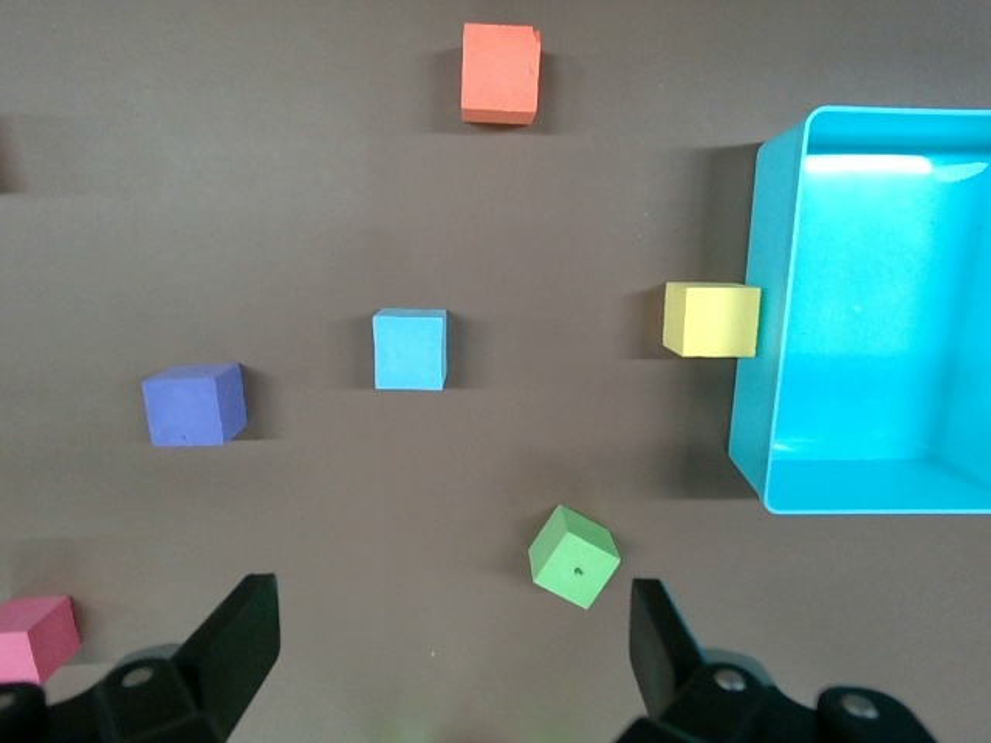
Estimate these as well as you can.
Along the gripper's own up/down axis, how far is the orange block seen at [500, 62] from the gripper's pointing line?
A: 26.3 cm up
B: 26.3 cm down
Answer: A: 26.3 cm up
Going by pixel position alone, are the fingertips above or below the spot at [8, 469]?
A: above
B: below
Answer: B: below
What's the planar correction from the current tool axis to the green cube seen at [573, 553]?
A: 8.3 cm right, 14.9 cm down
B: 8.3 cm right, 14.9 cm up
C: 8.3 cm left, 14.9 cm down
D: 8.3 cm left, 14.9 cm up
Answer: A: 8.3 cm right, 14.9 cm down
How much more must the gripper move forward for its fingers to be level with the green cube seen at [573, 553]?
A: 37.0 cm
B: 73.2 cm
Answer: A: 37.0 cm
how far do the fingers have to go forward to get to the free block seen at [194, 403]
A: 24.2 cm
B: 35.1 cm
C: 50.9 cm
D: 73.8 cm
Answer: B: 35.1 cm
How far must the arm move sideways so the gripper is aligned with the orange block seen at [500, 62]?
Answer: 1.5 cm right.
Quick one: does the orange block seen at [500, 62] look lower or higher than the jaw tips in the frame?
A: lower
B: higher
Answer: B: higher
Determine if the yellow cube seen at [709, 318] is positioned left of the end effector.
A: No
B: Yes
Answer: A: No
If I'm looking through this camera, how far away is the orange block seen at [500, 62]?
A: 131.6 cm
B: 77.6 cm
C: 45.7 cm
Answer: C: 45.7 cm
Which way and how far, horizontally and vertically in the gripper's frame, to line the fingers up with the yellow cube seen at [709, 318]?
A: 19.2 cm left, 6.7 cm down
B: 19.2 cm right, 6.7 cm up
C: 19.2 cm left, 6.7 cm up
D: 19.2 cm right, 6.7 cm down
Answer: B: 19.2 cm right, 6.7 cm up
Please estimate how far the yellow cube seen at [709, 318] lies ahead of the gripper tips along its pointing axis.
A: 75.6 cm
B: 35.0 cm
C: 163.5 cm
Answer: B: 35.0 cm
